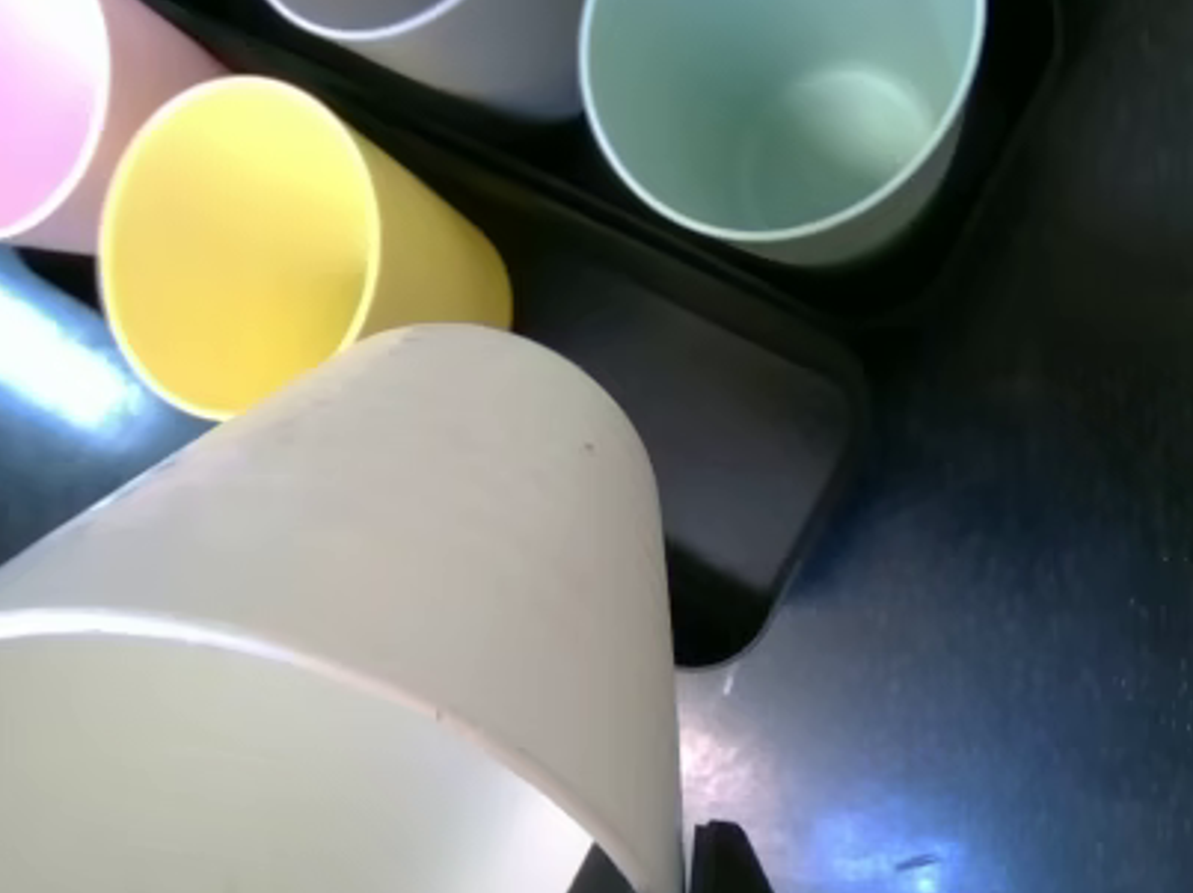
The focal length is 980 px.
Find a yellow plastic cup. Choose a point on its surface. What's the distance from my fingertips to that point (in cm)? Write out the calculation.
Where the fingertips would meet: at (672, 876), depth ≈ 9.7 cm
Yellow plastic cup: at (289, 250), depth ≈ 25.6 cm
Ahead = object depth − fingertip depth = 25.6 − 9.7 = 15.9 cm
Right of the fingertips ≈ -10.1 cm
Down from the fingertips ≈ -10.9 cm
Straight-line distance = √(ahead² + right² + down²) = √(15.9² + (-10.1)² + (-10.9)²) = 21.8 cm
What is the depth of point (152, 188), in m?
0.229
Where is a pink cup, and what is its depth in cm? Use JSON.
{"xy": [25, 75], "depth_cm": 26.2}
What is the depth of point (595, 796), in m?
0.075
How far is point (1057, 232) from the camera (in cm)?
24.7
